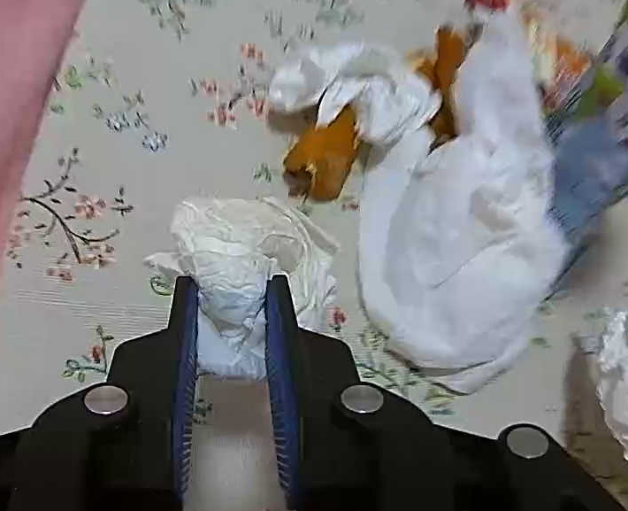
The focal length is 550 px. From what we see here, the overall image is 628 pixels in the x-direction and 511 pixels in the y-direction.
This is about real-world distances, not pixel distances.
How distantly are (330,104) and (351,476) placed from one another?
16.0 cm

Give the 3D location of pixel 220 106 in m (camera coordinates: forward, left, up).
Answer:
(0.222, 0.039, 0.063)

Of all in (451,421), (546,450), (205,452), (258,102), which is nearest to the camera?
(546,450)

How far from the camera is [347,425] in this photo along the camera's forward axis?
82 mm

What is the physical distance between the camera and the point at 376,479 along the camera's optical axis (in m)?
0.07

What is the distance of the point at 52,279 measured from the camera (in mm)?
168

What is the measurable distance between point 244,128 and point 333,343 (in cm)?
13.8

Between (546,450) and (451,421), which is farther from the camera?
(451,421)

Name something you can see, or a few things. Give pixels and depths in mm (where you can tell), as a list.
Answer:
- orange wrapper [324,156]: 199 mm
- white plastic bag [458,255]: 175 mm
- crumpled white tissue [240,237]

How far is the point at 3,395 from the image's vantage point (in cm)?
14.6

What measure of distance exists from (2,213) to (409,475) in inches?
6.69

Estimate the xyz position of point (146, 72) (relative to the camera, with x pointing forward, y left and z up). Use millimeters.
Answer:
(221, 73, 80)

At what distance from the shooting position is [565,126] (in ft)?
0.52

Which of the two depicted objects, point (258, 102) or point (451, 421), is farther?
point (258, 102)

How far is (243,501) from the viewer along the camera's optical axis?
15.1 cm

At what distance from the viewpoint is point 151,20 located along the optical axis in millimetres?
237

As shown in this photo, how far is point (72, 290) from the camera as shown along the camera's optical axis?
0.17m
